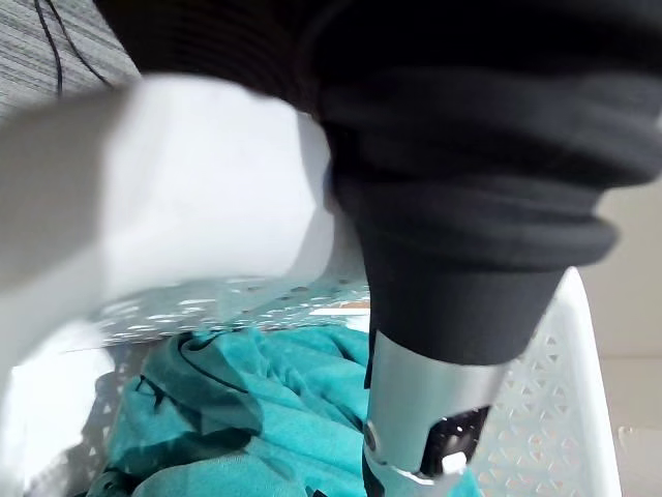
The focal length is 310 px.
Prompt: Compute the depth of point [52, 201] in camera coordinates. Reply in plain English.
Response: Close to 43 mm.

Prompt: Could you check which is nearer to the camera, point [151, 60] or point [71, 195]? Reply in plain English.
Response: That's point [71, 195].

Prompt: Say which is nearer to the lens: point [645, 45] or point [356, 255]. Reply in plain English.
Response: point [645, 45]

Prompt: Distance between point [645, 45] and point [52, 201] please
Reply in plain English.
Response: Roughly 79 mm.

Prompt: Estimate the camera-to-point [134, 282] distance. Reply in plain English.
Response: Roughly 50 mm from the viewpoint.

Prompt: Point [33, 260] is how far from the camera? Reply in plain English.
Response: Depth: 44 mm.

